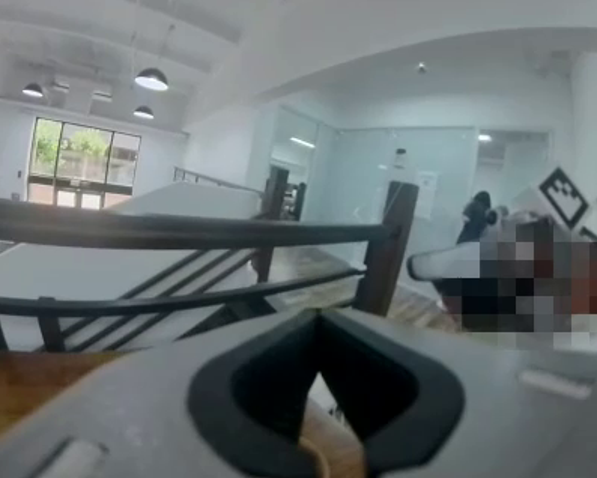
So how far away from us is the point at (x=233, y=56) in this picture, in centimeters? Depth: 311.7 centimeters.
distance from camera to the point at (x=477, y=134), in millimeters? Roughly 2240 millimeters from the viewpoint.
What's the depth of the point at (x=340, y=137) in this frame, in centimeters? It's about 392.8 centimeters away.
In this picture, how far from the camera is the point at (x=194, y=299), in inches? It's roughly 24.2 inches from the lens.
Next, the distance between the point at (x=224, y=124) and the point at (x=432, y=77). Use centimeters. approx 363.6 centimeters
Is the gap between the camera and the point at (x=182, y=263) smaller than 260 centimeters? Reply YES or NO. YES.
